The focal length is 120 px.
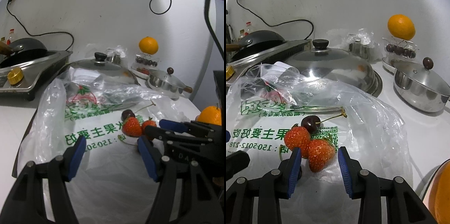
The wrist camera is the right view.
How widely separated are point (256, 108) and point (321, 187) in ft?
0.603

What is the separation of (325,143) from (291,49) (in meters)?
0.369

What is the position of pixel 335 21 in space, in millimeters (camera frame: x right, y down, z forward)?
(7, -408, 425)

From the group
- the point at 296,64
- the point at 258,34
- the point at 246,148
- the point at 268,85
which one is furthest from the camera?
the point at 258,34

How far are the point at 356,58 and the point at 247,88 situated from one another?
258 millimetres

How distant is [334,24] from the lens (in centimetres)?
43.7

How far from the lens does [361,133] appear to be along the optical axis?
13.4cm

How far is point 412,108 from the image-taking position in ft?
0.756

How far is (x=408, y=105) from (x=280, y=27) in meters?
0.710

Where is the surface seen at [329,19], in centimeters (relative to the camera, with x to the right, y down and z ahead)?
(-1.8, -42.3, 42.6)

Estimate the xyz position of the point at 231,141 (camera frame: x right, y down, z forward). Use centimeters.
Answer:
(-18.5, 5.1, 14.4)

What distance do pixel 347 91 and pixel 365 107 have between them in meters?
0.030

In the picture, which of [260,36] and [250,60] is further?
[260,36]

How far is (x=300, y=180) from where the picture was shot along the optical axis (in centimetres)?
11.8

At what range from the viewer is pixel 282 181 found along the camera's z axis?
2.51 inches

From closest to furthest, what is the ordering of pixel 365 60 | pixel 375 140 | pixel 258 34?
pixel 375 140 < pixel 365 60 < pixel 258 34

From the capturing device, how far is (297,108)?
0.197 m

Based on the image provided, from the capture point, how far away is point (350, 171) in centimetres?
8.0

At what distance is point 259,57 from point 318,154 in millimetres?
326

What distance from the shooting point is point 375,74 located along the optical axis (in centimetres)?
33.1

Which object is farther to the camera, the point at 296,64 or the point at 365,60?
the point at 365,60

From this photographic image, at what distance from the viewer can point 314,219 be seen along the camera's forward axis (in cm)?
8.3

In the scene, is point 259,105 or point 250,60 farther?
point 250,60
